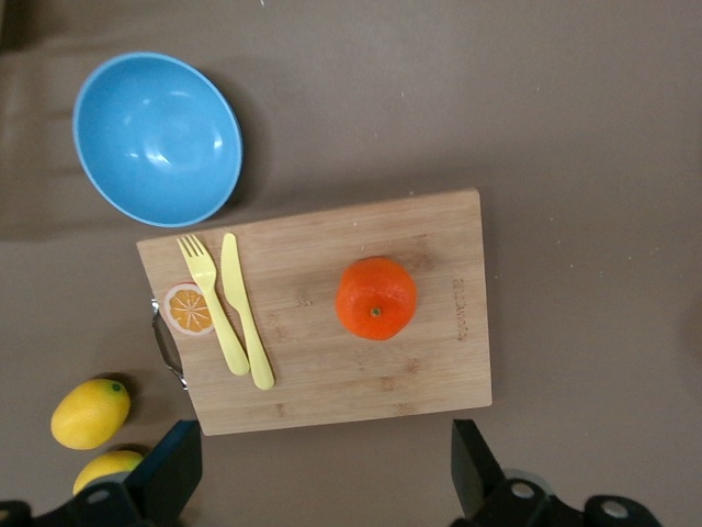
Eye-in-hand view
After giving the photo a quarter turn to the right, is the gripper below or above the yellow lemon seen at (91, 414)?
Below.
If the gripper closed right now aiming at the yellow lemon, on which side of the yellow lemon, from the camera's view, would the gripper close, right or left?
Right.
